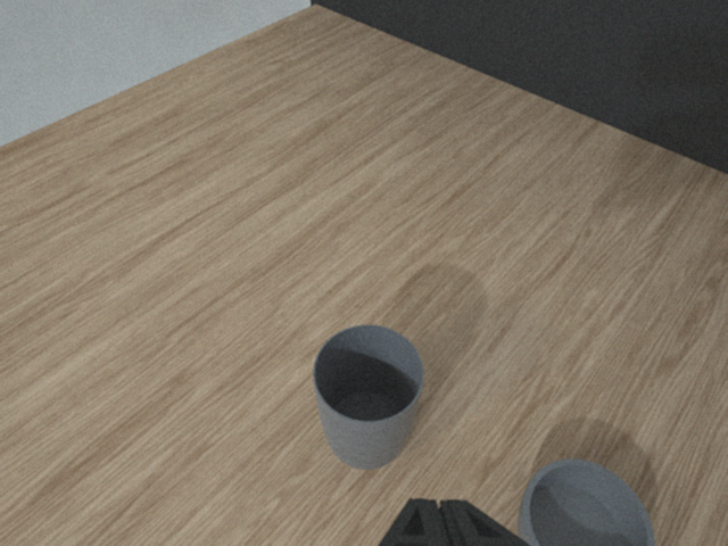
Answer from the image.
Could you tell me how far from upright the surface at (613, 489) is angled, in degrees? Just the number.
5
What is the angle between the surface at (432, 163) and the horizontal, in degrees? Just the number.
0
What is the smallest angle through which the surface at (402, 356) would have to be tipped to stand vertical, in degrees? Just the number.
1
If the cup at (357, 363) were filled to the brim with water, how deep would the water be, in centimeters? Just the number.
8.9
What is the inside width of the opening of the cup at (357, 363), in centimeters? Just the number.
6.9
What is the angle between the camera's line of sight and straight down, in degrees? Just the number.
40
